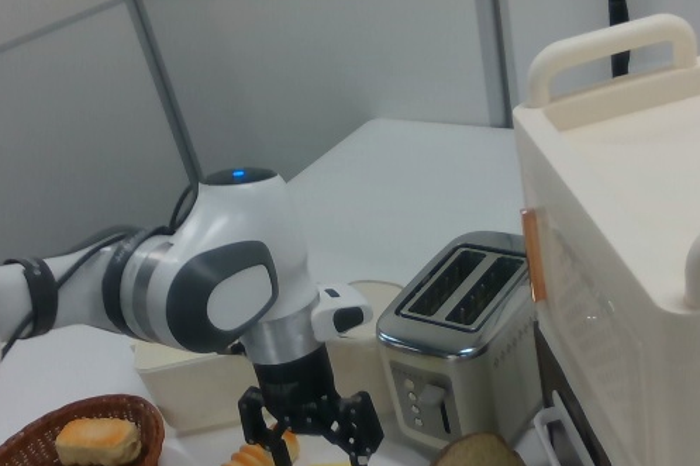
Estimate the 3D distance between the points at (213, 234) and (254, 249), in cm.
3.7
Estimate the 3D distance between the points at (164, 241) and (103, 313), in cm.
8.7
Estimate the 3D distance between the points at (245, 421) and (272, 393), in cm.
8.6
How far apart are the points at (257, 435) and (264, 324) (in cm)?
17.9
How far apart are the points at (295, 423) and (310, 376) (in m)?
0.077
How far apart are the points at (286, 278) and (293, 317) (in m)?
0.039
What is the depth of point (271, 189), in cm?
74.3
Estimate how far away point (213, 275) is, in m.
0.692
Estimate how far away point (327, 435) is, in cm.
85.6
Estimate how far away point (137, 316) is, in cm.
71.5
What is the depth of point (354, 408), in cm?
83.1
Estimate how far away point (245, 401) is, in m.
0.883
